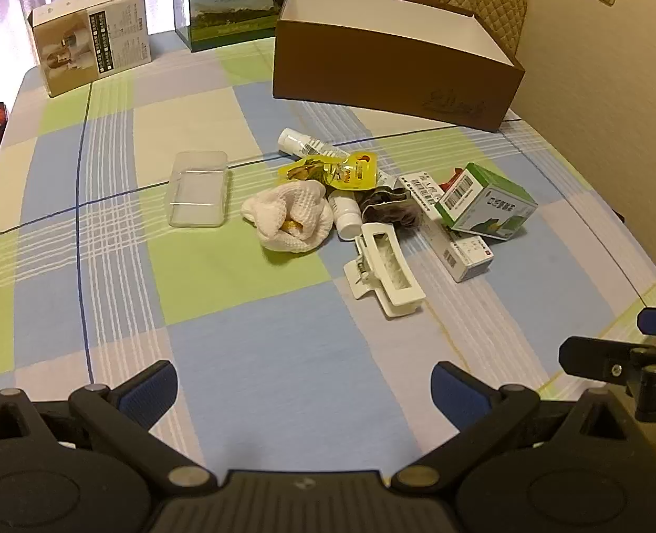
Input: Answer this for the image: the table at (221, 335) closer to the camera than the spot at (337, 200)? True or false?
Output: True
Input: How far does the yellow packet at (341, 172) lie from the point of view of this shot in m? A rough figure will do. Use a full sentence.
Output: From where the picture was taken, the yellow packet at (341, 172) is about 0.38 m away.
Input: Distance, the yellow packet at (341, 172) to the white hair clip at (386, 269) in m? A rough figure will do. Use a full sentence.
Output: As the crow flies, the yellow packet at (341, 172) to the white hair clip at (386, 269) is 0.11 m.
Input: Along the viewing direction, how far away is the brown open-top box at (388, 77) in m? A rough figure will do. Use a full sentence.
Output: Seen from the camera, the brown open-top box at (388, 77) lies at a depth of 0.47 m.
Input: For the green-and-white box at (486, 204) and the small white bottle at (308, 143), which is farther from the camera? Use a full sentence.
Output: Of the green-and-white box at (486, 204) and the small white bottle at (308, 143), the one farther from the camera is the small white bottle.
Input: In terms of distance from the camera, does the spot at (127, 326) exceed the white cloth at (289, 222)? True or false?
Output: False
